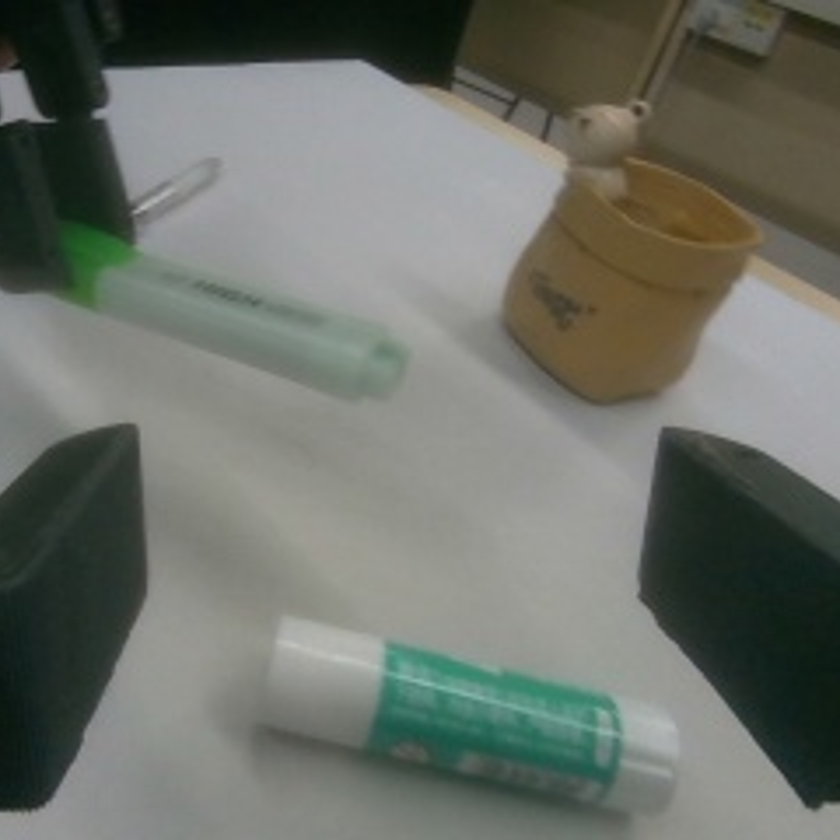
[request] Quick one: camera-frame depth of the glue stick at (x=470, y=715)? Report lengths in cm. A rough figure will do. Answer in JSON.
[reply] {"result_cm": 17}
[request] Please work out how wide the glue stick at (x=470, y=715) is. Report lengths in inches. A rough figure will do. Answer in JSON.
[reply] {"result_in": 1}
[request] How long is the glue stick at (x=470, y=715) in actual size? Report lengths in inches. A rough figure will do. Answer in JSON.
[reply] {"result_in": 4}
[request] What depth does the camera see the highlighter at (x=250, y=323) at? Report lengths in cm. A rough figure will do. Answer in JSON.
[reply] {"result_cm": 18}
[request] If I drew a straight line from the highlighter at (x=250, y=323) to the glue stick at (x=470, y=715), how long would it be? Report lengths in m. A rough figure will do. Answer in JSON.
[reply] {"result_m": 0.11}
